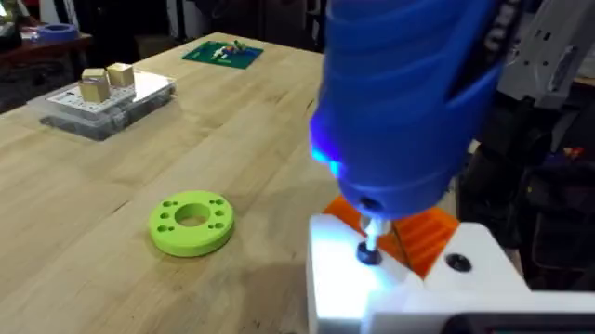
[request] what is distance of the green mat to the camera
[reply] It's about 84.1 cm away.
[request] Determine the distance from the surface at [246, 270] to the surface at [153, 143].
[reply] Just about 27.8 cm.
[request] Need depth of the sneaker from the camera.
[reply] I can't find the sneaker in this picture.
[request] Depth estimate for the surface at [292, 281], please.
[reply] 33.5 cm or so.
